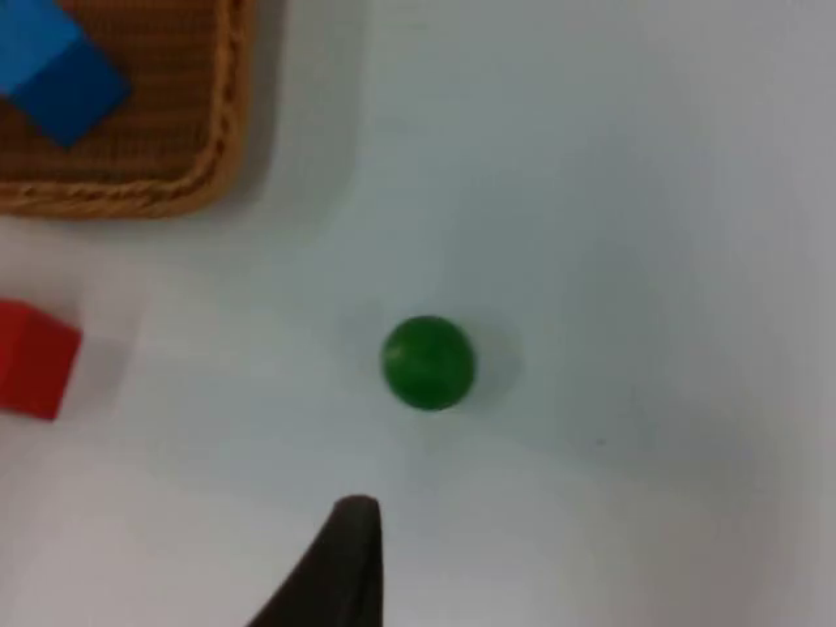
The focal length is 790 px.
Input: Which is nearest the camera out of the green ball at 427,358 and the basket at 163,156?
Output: The green ball is the nearer one.
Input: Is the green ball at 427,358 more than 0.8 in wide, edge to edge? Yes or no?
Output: yes
